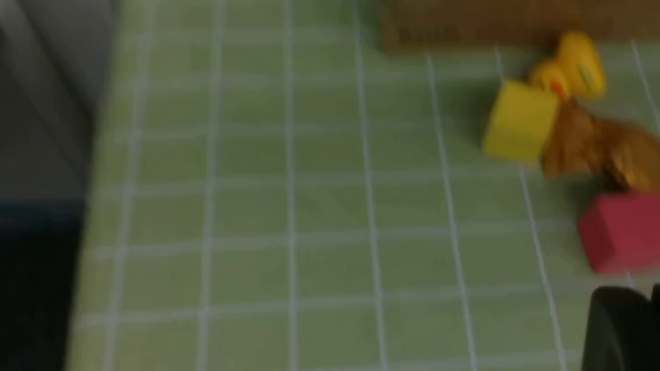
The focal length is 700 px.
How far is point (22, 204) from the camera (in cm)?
126.8
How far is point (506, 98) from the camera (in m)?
0.44
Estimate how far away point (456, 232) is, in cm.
42.8
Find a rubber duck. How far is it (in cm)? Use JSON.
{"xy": [572, 72], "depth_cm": 45.7}
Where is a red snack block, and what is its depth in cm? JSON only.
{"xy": [625, 229], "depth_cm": 39.3}
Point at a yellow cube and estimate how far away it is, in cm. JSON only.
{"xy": [523, 115], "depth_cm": 43.2}
